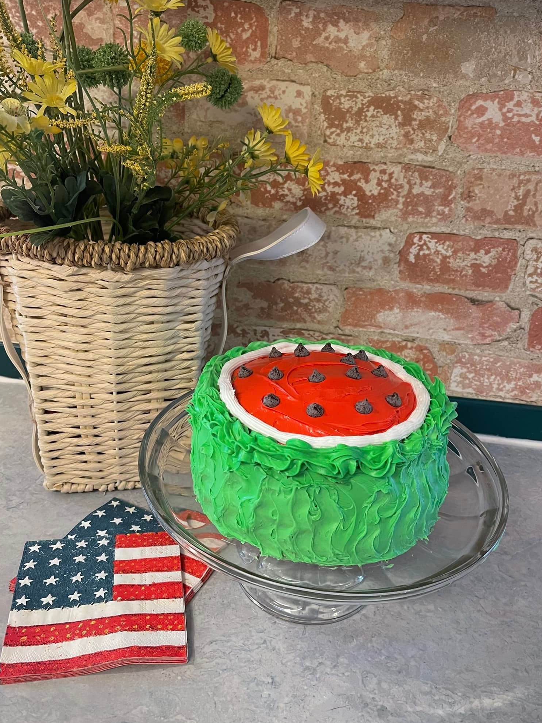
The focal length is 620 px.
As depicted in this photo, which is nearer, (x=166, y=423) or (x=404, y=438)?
(x=404, y=438)

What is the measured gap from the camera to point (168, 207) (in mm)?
887

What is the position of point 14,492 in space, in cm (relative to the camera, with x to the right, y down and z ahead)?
(-41, 21, 100)

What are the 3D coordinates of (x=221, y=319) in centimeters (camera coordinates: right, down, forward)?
(-10, -8, 121)

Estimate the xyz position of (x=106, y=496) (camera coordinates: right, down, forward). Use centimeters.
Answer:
(-27, 22, 101)

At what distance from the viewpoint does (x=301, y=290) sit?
3.80 ft

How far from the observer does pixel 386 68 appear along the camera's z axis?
98 cm

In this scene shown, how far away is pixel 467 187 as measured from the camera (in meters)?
1.04

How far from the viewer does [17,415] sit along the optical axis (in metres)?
1.19

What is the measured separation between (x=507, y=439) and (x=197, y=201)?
30.1 inches

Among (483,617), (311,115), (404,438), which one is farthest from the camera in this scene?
(311,115)

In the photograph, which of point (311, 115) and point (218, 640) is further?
point (311, 115)

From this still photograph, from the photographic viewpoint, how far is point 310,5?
962 mm

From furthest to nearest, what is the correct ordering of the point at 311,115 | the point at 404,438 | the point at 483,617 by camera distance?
1. the point at 311,115
2. the point at 483,617
3. the point at 404,438

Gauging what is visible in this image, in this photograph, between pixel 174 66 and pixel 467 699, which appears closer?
pixel 467 699

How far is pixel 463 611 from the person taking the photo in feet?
2.81

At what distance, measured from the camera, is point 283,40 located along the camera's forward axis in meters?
0.99

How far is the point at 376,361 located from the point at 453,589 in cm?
35

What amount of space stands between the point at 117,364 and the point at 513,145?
713 millimetres

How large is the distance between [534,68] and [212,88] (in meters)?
0.50

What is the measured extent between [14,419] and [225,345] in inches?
16.7

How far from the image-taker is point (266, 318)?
46.9 inches

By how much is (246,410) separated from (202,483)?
0.36 feet
